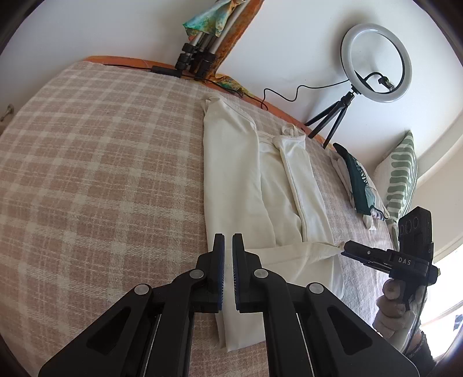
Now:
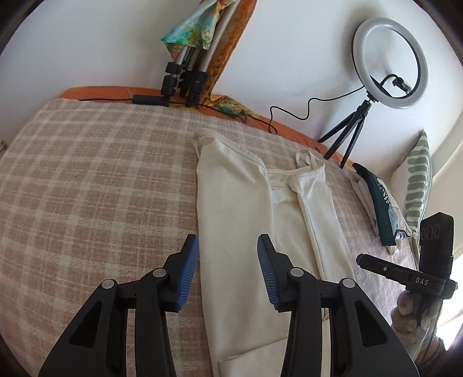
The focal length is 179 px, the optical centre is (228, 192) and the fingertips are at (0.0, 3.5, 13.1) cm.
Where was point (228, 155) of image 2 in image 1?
[229, 111]
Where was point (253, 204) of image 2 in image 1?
[245, 147]
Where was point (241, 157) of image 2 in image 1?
[237, 114]
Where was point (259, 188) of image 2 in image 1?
[250, 137]
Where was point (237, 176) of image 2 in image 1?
[234, 126]
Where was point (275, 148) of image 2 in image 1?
[264, 119]
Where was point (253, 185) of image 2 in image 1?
[246, 135]
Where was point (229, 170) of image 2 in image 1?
[228, 122]
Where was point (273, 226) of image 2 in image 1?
[259, 167]
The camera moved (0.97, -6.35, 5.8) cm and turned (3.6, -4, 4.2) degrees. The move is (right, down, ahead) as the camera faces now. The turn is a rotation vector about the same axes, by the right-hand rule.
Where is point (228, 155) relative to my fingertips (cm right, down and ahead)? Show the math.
In image 1: (229, 111)
Lens distortion: too large to triangulate
Depth ≈ 19.4 cm
Right of the camera = (x - centre x) * depth / focal length = (228 - 228) * 19.4 / 179 = 0.0 cm
Down from the camera = (y - centre y) * depth / focal length = (155 - 192) * 19.4 / 179 = -4.0 cm
Offset = (right, down, depth) - fingertips = (0.0, -4.0, 19.4) - (0.0, 3.5, 13.1) = (0.0, -7.5, 6.3) cm
Between the fingers? no
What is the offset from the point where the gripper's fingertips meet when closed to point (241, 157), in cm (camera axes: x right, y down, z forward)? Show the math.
In image 1: (237, 114)
Lens distortion: too large to triangulate
Depth ≈ 20.2 cm
Right of the camera = (x - centre x) * depth / focal length = (241 - 228) * 20.2 / 179 = 1.5 cm
Down from the camera = (y - centre y) * depth / focal length = (157 - 192) * 20.2 / 179 = -3.9 cm
Offset = (right, down, depth) - fingertips = (1.5, -3.9, 20.2) - (0.0, 3.5, 13.1) = (1.5, -7.4, 7.1) cm
Between the fingers? no
